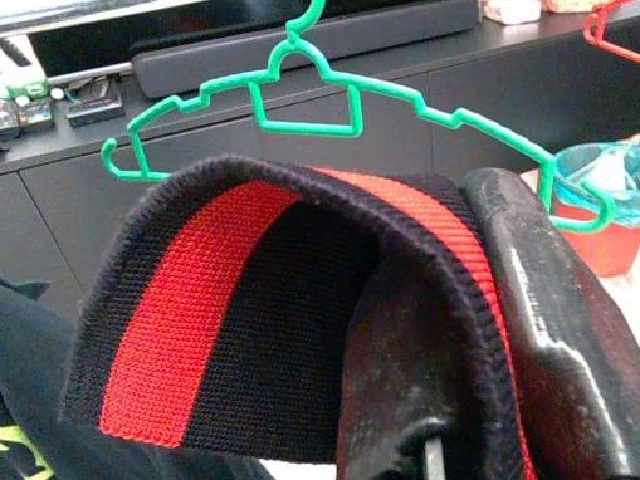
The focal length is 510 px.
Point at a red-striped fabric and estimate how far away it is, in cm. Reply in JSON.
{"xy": [171, 333], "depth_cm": 7.6}
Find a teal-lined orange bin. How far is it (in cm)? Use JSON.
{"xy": [630, 180], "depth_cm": 118.8}
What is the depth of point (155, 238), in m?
0.07
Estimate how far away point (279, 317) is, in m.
0.09
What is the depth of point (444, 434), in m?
0.07
